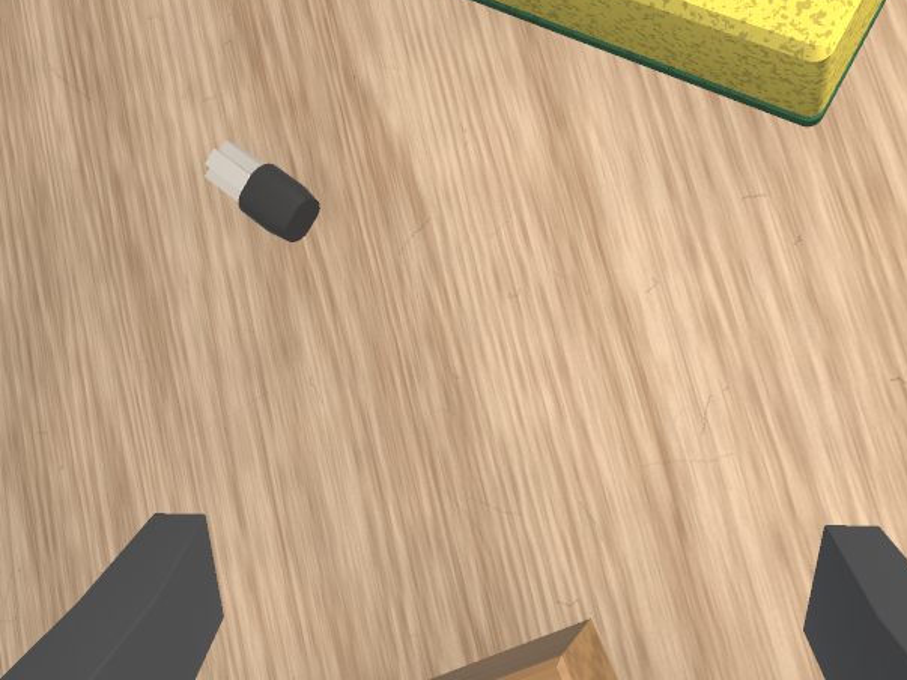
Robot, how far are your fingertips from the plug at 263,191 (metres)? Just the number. 0.130
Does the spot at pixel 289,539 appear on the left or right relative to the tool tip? left
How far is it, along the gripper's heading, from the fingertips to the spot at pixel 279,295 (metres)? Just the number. 0.108
